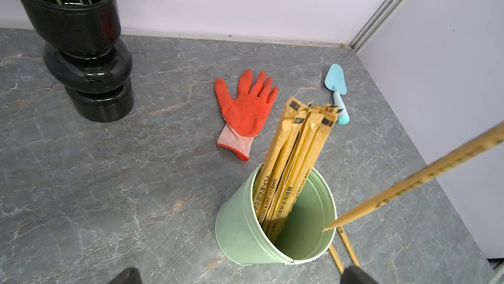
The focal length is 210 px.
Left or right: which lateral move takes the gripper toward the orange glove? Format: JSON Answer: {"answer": "right"}
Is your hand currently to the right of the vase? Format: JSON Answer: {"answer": true}
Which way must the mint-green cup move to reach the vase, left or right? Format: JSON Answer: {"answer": "left"}
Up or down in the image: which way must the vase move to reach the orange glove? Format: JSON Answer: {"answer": "down"}
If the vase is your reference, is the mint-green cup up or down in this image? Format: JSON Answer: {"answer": "down"}
